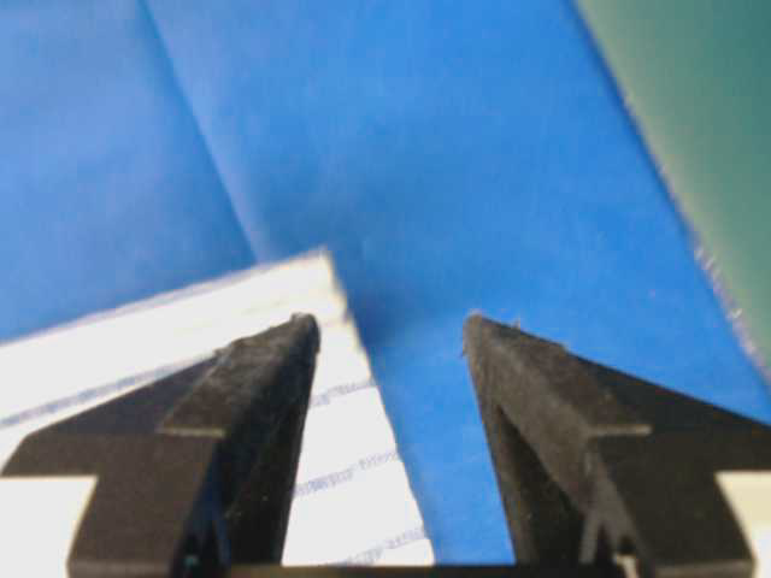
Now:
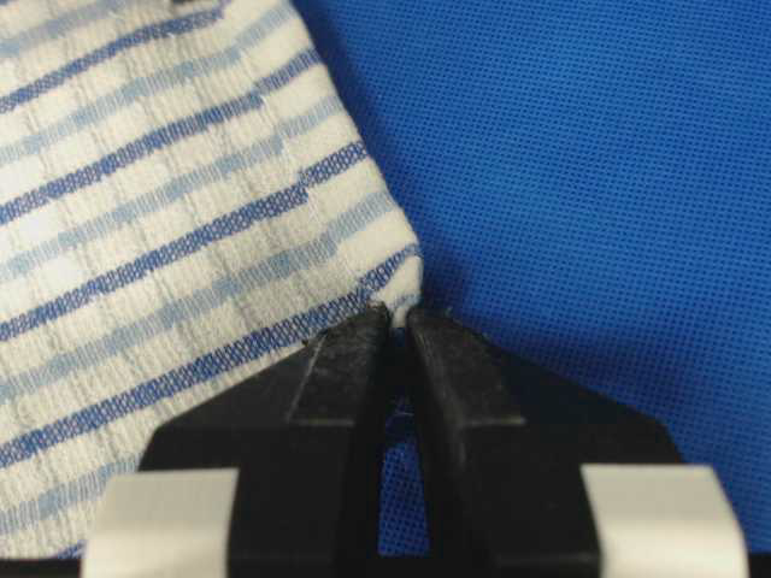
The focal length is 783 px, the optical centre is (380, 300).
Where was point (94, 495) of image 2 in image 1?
out of view
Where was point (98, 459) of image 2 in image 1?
out of view
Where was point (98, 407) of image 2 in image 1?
out of view
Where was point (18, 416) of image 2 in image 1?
out of view
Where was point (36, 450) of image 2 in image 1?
out of view
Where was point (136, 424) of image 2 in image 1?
out of view
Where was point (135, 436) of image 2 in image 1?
out of view
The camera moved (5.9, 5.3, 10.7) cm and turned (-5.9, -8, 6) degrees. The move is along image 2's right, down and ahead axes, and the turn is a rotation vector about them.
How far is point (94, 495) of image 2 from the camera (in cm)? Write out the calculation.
Same point in image 1: out of view, so can't triangulate
Depth ≈ 16.2 cm
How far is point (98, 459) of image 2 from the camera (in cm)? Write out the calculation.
Same point in image 1: out of view, so can't triangulate
Depth ≈ 16.3 cm
